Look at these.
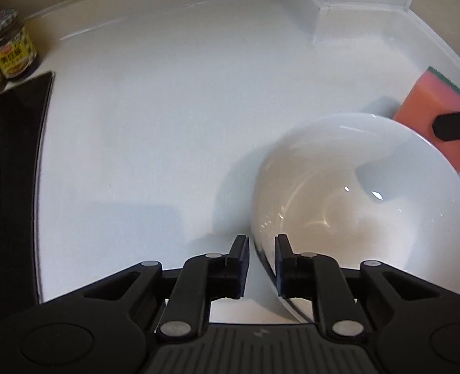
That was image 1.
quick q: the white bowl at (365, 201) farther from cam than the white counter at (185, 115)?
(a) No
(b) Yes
(a)
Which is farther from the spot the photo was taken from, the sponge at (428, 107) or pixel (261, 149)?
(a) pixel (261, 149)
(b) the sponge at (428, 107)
(a)
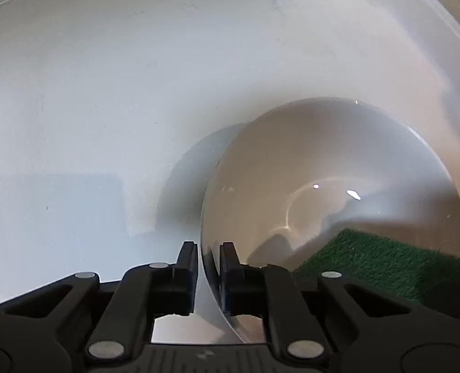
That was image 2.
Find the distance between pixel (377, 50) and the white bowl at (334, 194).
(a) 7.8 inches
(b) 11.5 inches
(a)
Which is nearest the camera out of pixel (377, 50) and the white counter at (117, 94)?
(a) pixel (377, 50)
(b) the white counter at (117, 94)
(b)
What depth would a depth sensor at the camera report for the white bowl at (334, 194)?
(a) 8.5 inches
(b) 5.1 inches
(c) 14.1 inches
(a)
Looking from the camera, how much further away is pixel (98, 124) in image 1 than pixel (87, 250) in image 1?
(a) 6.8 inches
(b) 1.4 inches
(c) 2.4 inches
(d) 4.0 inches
(c)
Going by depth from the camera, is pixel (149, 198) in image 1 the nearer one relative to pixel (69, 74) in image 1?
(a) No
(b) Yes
(b)
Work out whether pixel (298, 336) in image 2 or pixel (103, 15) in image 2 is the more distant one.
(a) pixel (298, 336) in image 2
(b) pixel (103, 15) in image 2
(b)
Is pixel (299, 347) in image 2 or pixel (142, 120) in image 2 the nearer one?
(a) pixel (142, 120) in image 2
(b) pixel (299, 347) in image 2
(b)
